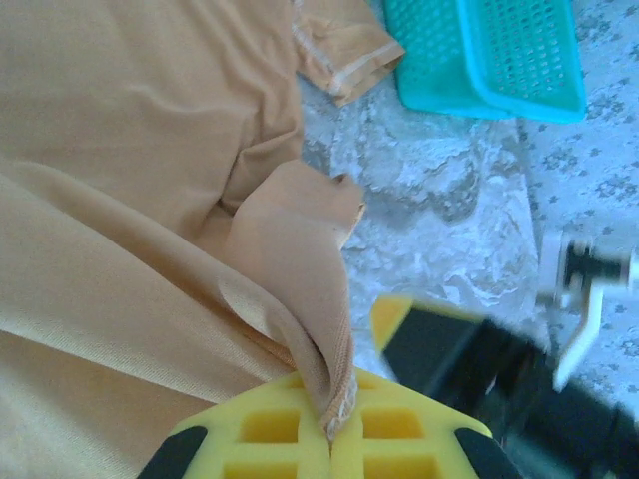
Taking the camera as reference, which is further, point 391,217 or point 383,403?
point 391,217

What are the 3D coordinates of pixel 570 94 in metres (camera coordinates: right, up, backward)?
(0.303, 0.179, -0.477)

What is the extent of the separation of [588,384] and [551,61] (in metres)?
0.480

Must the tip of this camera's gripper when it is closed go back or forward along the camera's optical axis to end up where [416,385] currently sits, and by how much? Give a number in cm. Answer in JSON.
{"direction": "forward", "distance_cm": 9.9}

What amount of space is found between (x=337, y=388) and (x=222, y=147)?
24.8cm

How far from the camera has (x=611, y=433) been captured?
0.534 ft

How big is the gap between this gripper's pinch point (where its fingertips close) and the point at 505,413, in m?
0.122

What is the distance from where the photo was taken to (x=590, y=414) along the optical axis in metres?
0.169

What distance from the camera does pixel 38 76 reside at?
0.223 m

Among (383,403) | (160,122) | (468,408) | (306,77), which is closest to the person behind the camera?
(383,403)

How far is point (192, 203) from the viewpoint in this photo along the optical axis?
0.261 metres

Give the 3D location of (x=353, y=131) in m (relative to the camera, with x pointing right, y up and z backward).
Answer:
(0.028, 0.104, -0.376)

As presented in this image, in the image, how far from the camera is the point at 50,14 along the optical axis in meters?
0.230

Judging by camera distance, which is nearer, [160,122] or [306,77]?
[160,122]

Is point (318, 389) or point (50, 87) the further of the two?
point (50, 87)

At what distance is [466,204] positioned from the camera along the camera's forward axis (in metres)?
0.482

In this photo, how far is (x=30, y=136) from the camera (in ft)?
0.714

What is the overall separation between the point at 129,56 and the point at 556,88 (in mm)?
485

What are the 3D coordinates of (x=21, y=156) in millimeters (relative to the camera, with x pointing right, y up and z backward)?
(-168, 47, -214)

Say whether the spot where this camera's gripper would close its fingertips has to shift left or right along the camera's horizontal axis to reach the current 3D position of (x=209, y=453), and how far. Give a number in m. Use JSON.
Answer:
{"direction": "left", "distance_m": 0.018}

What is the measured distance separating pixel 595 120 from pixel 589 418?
1.790 feet

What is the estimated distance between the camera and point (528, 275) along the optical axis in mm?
563

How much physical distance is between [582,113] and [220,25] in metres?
0.425

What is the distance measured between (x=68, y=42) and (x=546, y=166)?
639 millimetres

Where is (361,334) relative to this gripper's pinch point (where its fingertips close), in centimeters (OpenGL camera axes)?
(3.3, -5.1, -26.3)

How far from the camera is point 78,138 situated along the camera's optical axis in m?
0.232

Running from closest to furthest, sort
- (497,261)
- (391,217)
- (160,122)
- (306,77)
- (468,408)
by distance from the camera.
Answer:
(468,408), (160,122), (306,77), (391,217), (497,261)
